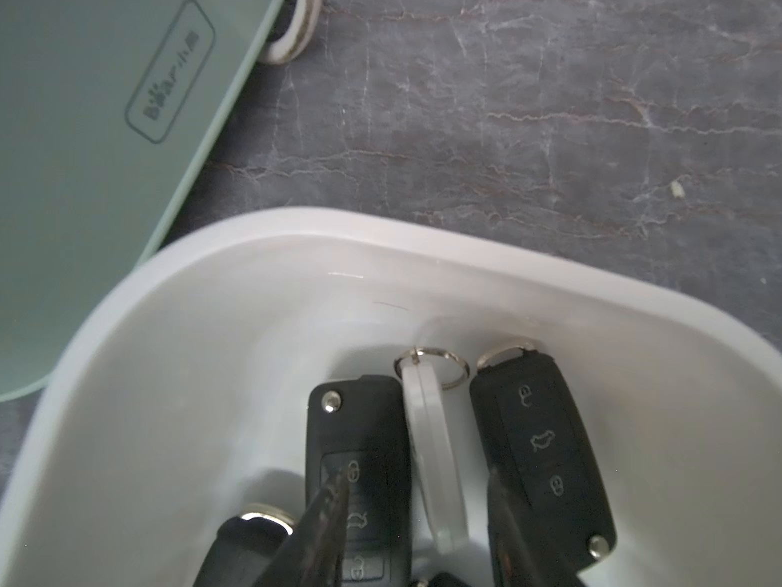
To aim the arm at the white plastic storage box at <363, 230>, jog it 1.2cm to the left and 6.7cm up.
Lining my fingers up with the black keys at <359, 421> takes a sideways move of 2.0cm to the left.
The gripper's vertical error to the black keys at <359, 421>, expressed in its own frame, is 0.3cm up.
